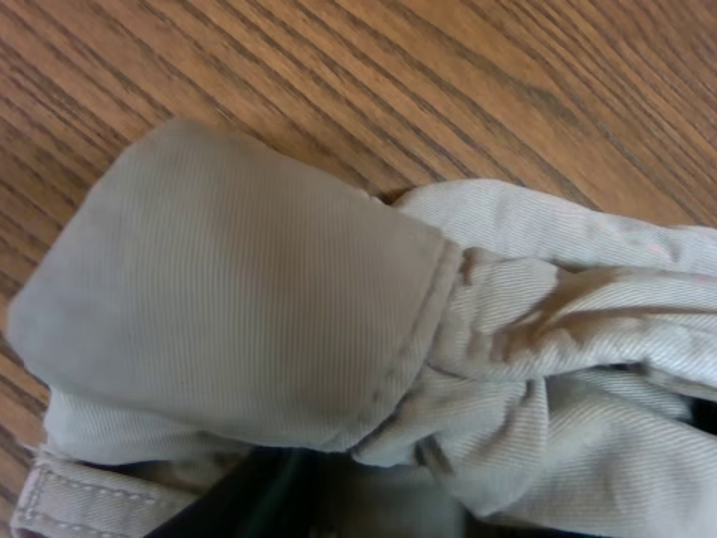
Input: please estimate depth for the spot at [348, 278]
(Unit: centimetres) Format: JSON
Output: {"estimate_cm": 9.6}
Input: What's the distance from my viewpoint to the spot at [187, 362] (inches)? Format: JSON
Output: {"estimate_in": 3.6}
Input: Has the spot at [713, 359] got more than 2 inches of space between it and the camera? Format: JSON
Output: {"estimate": true}
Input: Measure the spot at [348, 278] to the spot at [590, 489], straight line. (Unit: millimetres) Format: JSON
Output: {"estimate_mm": 66}
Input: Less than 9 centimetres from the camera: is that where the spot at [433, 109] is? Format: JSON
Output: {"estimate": false}
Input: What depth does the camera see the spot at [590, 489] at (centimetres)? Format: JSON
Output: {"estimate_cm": 9.5}
